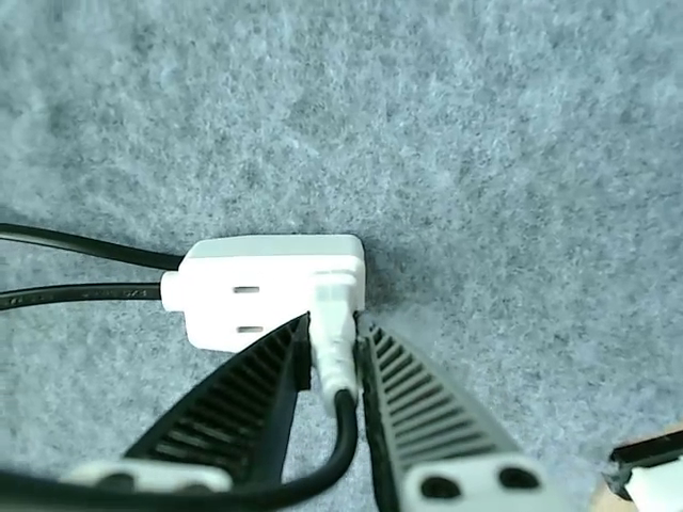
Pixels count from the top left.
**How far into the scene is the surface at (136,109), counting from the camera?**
0.153 m

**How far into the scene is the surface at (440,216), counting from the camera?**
0.159 m

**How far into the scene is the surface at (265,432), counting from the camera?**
0.093 m

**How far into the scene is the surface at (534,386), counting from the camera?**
0.181 m

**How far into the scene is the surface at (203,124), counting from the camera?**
0.153 m

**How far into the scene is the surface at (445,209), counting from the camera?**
0.158 m

